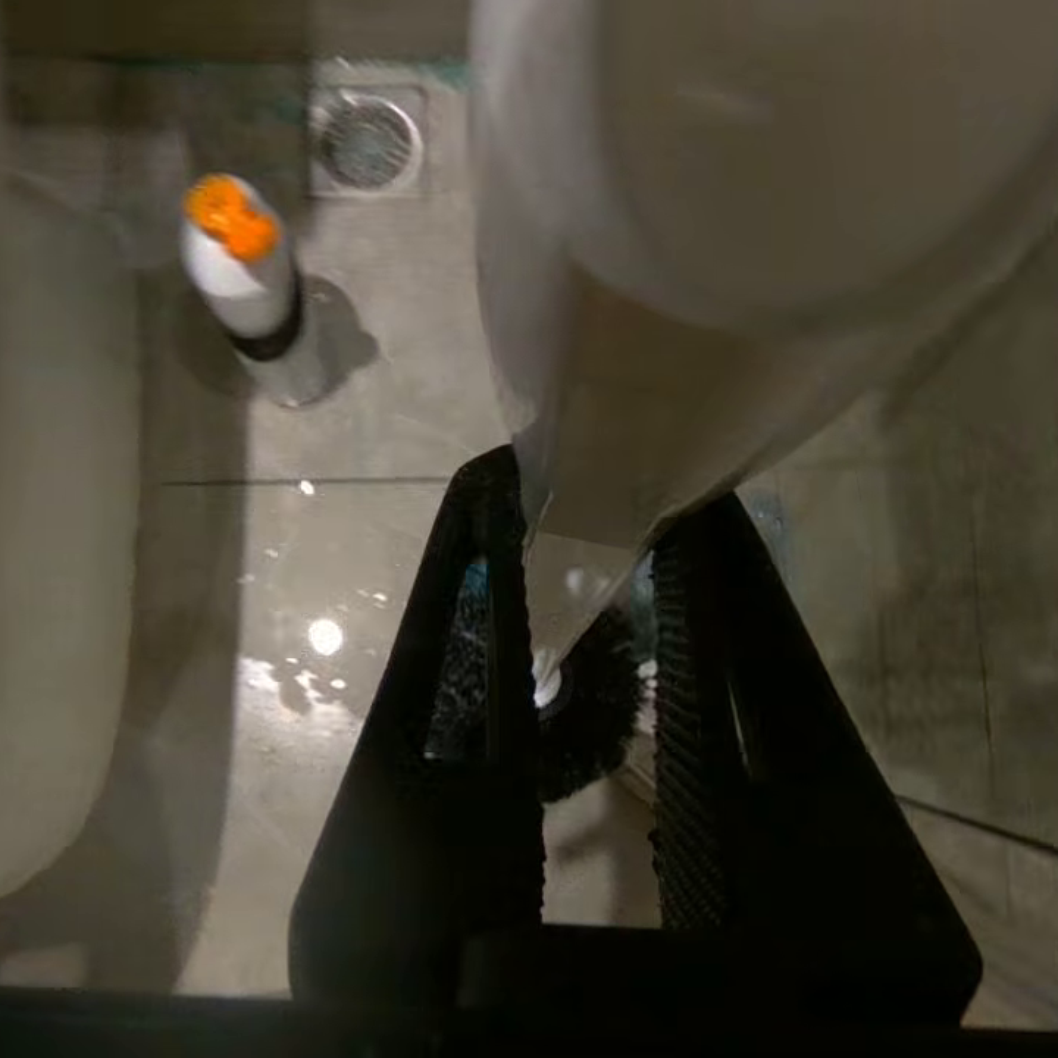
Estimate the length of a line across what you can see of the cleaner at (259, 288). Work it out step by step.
Physical span ≈ 5.8 cm
Edges: (212, 312), (298, 269)
Apparent span = √((298 - 212)² + (312 - 269)²) = 96 px
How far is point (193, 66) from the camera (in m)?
0.82
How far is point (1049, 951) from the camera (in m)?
0.72
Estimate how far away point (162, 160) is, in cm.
80.1
